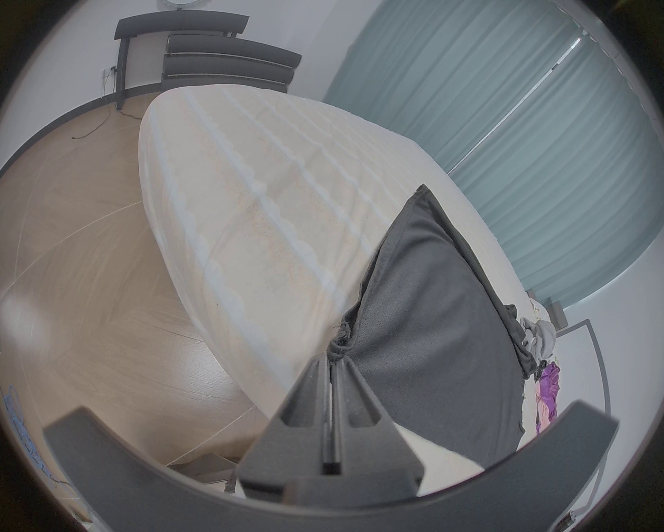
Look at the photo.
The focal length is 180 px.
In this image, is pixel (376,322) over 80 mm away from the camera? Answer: yes
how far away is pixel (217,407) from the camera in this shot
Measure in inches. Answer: 13.3 in
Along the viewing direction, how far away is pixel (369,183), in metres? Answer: 0.285 m
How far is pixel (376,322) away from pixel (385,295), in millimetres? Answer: 31 mm
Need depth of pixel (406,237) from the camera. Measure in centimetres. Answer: 23.5 cm
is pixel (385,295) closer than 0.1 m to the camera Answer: no
